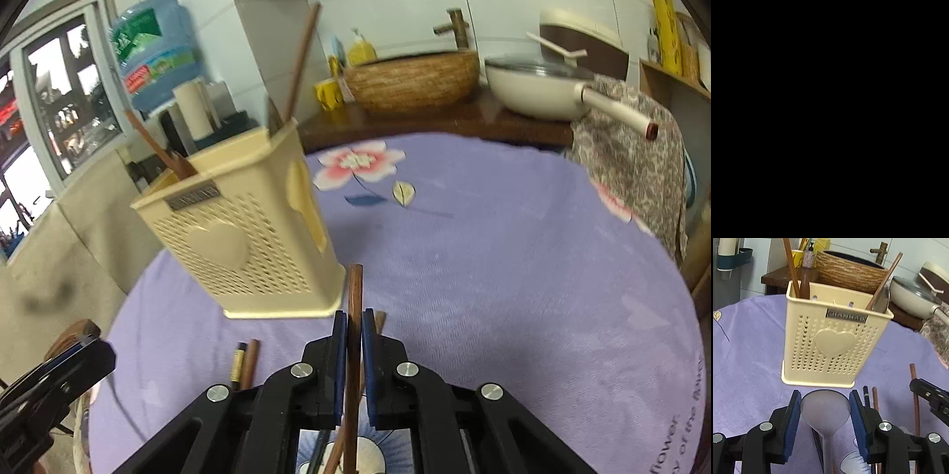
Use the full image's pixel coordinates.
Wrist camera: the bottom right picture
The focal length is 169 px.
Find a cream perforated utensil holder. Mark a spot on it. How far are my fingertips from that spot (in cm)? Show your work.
Where the fingertips would meet: at (824, 395), depth ≈ 13.1 cm
Cream perforated utensil holder: at (833, 338), depth ≈ 22.2 cm
Forward = object depth - fingertip depth = 22.2 - 13.1 = 9.1 cm
Right of the fingertips ≈ 1.2 cm
Down from the fingertips ≈ -5.1 cm
Total distance = √(forward² + right² + down²) = √(9.1² + 1.2² + (-5.1)²) = 10.5 cm
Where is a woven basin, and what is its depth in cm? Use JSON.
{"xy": [849, 270], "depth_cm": 64.7}
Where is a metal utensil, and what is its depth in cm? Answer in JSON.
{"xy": [881, 301], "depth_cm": 23.6}
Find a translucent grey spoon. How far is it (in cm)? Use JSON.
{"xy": [826, 415], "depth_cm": 12.4}
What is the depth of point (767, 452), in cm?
6.3
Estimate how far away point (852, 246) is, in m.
0.932
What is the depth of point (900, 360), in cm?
39.6
